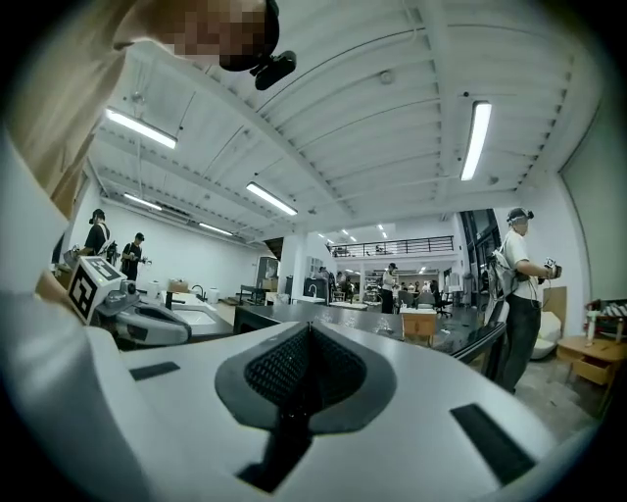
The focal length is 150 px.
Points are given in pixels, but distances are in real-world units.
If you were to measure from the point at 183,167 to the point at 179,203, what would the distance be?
184.2 centimetres

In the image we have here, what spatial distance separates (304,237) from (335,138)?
2694 millimetres

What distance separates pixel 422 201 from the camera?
2894 mm

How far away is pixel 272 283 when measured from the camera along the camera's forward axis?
172.76 inches

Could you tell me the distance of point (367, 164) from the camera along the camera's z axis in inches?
94.34

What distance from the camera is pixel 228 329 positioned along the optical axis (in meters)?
1.07

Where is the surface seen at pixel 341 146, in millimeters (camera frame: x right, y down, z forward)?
(466, -1638, 2122)

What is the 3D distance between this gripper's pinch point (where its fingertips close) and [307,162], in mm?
2743

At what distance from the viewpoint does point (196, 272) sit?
4.46 m

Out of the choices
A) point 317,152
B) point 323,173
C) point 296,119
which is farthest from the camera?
point 323,173

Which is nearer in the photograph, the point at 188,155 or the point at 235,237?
the point at 188,155

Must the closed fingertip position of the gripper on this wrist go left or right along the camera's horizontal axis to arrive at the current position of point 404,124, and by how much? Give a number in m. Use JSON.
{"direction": "right", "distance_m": 1.251}

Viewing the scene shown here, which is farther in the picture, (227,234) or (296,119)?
(227,234)

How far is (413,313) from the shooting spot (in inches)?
82.63

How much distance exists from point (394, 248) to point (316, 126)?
3.67m

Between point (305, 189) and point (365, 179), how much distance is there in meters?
1.30

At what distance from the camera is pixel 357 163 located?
7.956 ft

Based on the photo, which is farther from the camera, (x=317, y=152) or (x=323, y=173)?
(x=323, y=173)

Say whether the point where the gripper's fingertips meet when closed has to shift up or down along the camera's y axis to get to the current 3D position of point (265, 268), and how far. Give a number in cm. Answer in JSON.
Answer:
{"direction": "down", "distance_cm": 65.3}

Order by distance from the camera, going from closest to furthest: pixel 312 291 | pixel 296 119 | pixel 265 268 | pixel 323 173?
pixel 296 119 → pixel 323 173 → pixel 312 291 → pixel 265 268

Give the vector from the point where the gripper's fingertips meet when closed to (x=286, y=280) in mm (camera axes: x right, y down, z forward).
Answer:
(-765, 944, 4132)

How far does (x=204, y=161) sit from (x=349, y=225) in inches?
144.48

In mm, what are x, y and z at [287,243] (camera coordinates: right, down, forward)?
(-785, -103, 4528)

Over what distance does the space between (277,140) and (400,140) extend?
6.002ft

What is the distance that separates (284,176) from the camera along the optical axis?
9.014ft

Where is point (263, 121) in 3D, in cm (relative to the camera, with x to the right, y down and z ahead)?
(-66.9, -169.3, 157.8)

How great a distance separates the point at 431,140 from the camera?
1.55 metres
